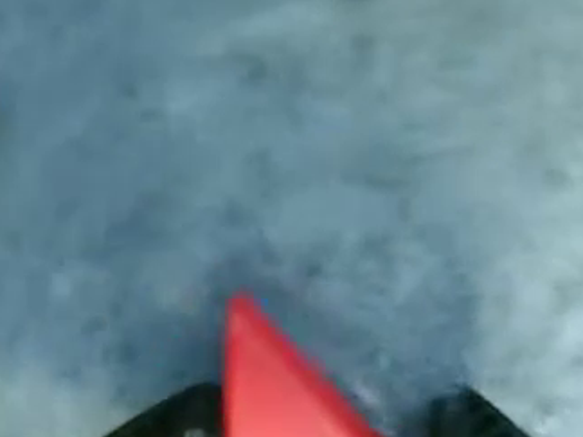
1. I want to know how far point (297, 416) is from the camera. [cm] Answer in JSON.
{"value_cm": 10.6}
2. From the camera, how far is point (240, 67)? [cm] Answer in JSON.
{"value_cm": 10.1}
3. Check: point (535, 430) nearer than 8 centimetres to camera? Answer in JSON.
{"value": false}
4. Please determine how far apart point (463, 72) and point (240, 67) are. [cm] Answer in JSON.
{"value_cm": 2.7}
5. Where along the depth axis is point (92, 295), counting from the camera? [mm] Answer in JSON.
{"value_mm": 112}
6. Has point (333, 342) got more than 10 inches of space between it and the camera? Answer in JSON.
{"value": false}
